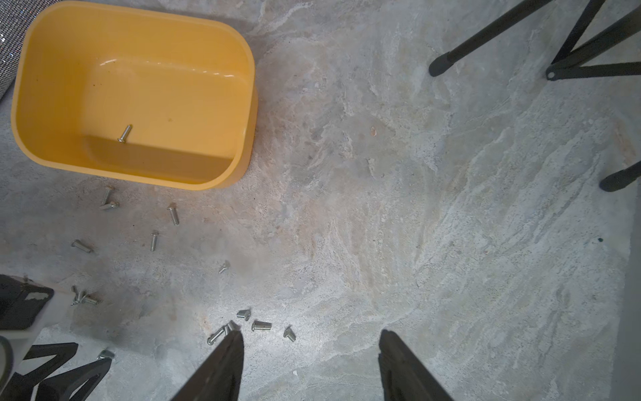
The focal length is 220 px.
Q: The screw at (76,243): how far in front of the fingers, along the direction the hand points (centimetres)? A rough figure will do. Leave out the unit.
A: 18
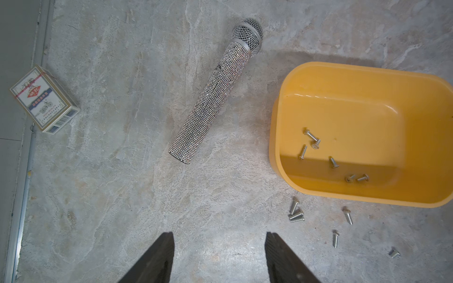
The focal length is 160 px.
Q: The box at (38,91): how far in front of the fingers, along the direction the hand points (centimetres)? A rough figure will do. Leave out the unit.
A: 20
